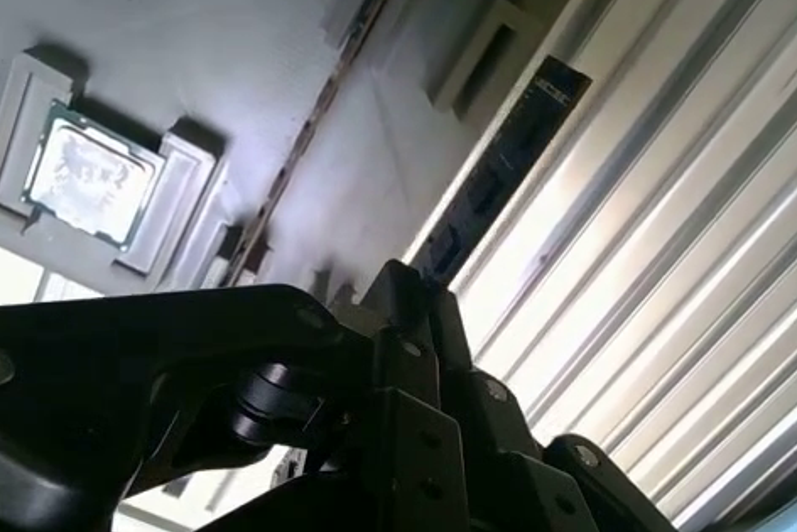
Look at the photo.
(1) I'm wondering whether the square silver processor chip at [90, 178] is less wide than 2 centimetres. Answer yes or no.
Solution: No
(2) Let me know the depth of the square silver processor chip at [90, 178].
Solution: 215 millimetres
